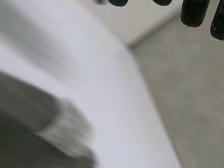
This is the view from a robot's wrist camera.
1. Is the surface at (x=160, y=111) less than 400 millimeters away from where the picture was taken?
No.
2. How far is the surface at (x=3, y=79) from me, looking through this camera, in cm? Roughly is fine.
27 centimeters from the camera.
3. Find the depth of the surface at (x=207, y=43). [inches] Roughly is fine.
That's 30 inches.
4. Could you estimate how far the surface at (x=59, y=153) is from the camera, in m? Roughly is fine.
It's roughly 0.27 meters from the lens.
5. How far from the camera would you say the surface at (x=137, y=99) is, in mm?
654 millimeters or so.
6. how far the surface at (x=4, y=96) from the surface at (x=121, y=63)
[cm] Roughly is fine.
My estimate is 48 centimeters.
